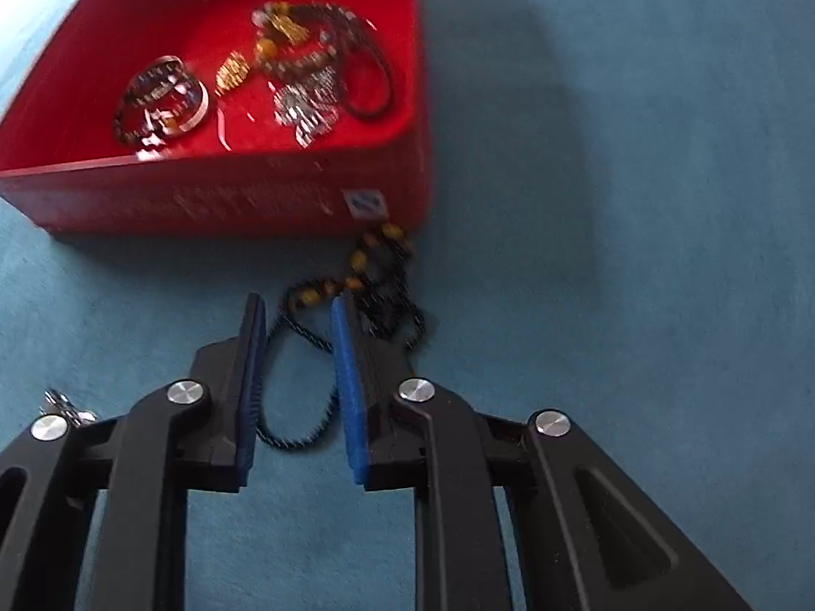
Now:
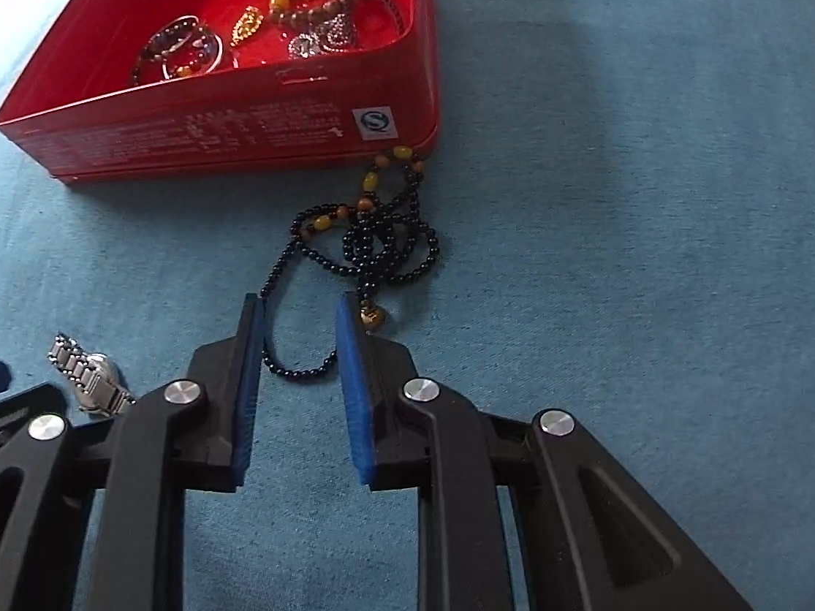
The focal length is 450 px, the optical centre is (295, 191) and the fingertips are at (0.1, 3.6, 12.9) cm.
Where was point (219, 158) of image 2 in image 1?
[206, 223]
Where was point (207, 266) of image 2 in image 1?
[196, 332]
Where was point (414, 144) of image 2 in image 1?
[404, 225]
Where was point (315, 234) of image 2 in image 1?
[303, 309]
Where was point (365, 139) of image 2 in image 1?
[355, 218]
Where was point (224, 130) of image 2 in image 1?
[211, 200]
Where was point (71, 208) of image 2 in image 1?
[55, 259]
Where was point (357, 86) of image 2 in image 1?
[349, 171]
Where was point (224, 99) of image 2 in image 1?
[213, 177]
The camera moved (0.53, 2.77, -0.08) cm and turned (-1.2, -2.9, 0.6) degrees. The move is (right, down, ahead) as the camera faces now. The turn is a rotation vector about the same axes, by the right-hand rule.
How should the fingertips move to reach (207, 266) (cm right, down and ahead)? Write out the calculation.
Match in image 1: (196, 332)
Lens distortion: too large to triangulate
Depth ≈ 20.3 cm
Right of the camera = (x − centre x) × depth ÷ focal length = (207 − 295) × 20.3 ÷ 450 = -4.0 cm
Down from the camera = (y − centre y) × depth ÷ focal length = (266 − 191) × 20.3 ÷ 450 = 3.4 cm
Offset = (right, down, depth) − fingertips = (-4.0, 3.4, 20.3) − (0.1, 3.6, 12.9) = (-4.1, -0.2, 7.4) cm
Between the fingers? no
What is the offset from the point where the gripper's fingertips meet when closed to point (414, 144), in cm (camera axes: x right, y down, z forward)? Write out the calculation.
Match in image 1: (404, 225)
Lens distortion: small
Without the rotation = (404, 225) rotated by (1.2, 2.9, -0.6) degrees = (429, 215)
Disparity in y = 215 − 144 = 71 px
Pixels from centre = 215 − 191 = 24 px
Depth = (focal length × move down − pixels from centre × move ahead) ÷ disparity = (450 × 2.77 − 24 × (-0.08)) ÷ 71 = (1246.5 − (-1.92)) ÷ 71 = 1248.42 ÷ 71 = 17.6 cm
Right of the camera ≈ 4.8 cm
Down from the camera ≈ -1.9 cm
Offset = (right, down, depth) − fingertips = (4.8, -1.9, 17.6) − (0.1, 3.6, 12.9) = (4.7, -5.5, 4.7) cm
Between the fingers? no
